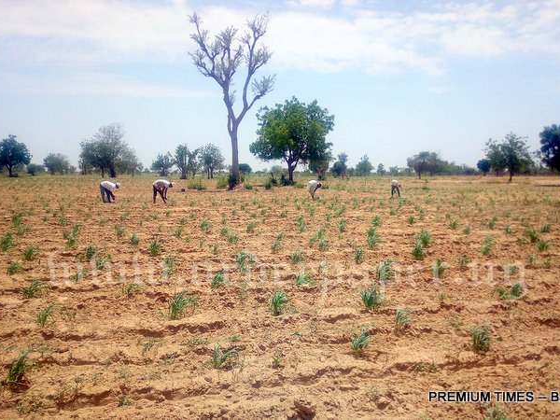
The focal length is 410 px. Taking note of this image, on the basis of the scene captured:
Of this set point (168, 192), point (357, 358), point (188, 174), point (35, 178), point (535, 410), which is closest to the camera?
point (535, 410)

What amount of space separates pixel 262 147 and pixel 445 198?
18702 millimetres

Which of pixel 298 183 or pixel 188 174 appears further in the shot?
pixel 188 174

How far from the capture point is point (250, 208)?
16990mm

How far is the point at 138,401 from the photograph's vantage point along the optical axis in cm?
387

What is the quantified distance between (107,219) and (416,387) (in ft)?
36.0

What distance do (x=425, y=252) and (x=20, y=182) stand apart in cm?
4166

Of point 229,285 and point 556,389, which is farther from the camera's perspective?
point 229,285

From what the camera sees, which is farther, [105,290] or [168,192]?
[168,192]

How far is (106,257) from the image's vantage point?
7.97 meters

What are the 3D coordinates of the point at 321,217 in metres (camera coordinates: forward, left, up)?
(13.86, -1.40, -0.27)

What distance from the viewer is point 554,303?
591 centimetres

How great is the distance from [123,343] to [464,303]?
456 cm

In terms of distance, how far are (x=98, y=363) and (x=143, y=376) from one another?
59 centimetres

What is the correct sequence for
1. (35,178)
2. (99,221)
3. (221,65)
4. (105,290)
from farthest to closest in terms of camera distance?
(35,178) → (221,65) → (99,221) → (105,290)

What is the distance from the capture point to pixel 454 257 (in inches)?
326

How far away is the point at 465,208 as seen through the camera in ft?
55.8

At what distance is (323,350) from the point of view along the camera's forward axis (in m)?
4.62

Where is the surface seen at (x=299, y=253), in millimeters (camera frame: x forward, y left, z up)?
(8104, -376, -852)

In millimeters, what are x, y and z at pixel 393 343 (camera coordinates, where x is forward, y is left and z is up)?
(4815, -1327, -1557)

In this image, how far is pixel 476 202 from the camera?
19464 mm

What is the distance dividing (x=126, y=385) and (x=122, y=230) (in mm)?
6749

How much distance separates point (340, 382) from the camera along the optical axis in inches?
161
